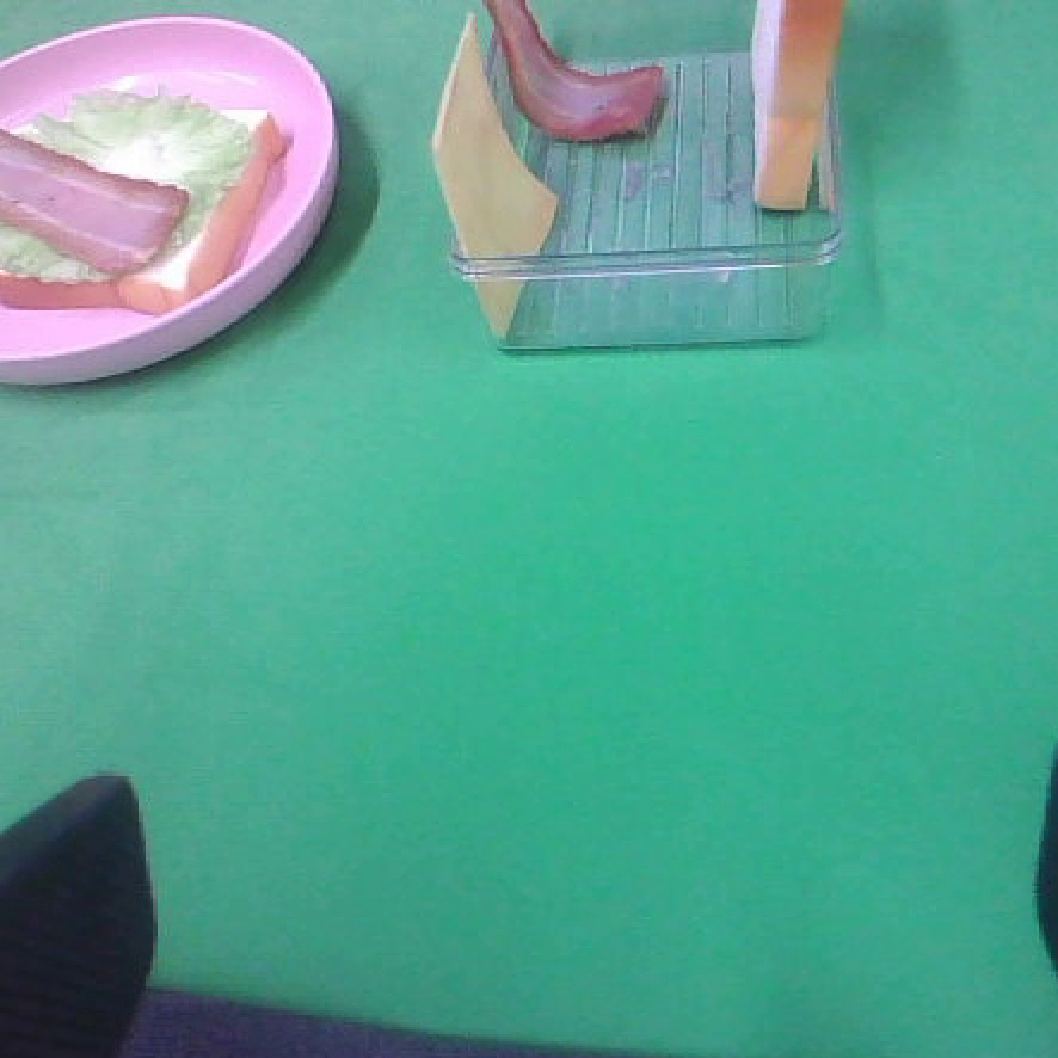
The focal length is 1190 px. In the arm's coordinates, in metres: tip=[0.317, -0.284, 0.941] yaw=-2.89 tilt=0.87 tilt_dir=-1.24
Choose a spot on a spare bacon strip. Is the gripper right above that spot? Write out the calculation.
Spare bacon strip: at (581, 91)
Going straight down, the gripper lands at: (627, 1054)
Gap right in the image ≈ -0.010 m
Gap up in the image ≈ 0.376 m
Image right, in the arm's axes = (cos(yaw), sin(yaw)) = (cos(-2.89), sin(-2.89)) = (-0.969, -0.249)
Image up, in the arm's axes = (-sin(yaw), cos(yaw)) = (0.249, -0.969)
Move = gap right × image right + gap up × image up = -0.010 × (-0.969, -0.249) + 0.376 × (0.249, -0.969) = (0.103, -0.362) m
New position = tip + move = (0.317, -0.284) + (0.103, -0.362) = (0.420, -0.646) m
Length of the move = √(0.103² + (-0.362)²) = 0.376 m
Lined up (within 0.02 m)? 0.376 ≥ 0.02, so no
